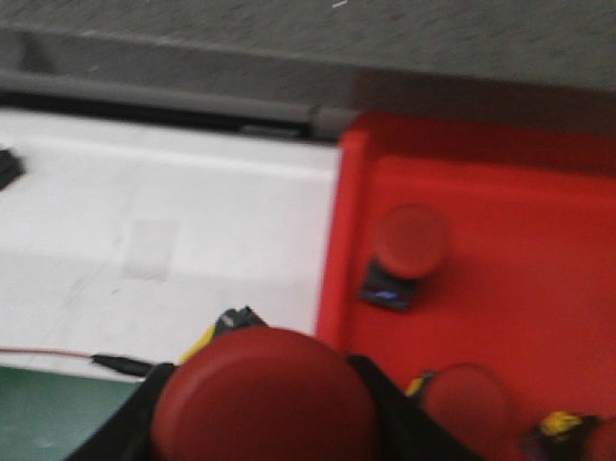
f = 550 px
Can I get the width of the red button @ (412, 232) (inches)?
1.3 inches
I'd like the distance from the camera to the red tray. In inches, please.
12.9 inches
